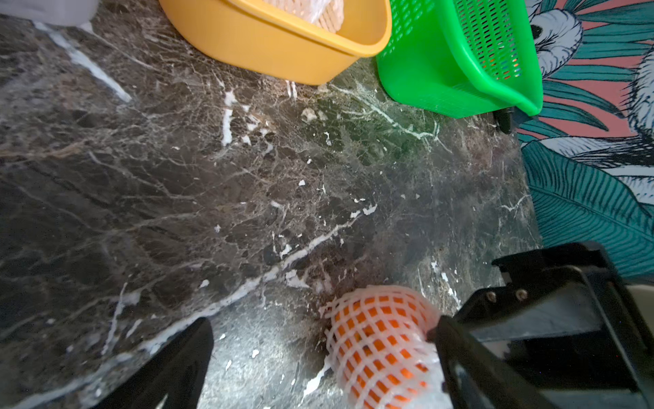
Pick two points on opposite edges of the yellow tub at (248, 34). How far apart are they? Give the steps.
Real span ~ 13.2 cm
Opposite edges: (189, 42), (387, 42)
Span in pixels = 387 - 189 = 198 px
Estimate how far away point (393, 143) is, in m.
0.265
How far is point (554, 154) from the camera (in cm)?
55.9
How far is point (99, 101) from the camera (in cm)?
12.2
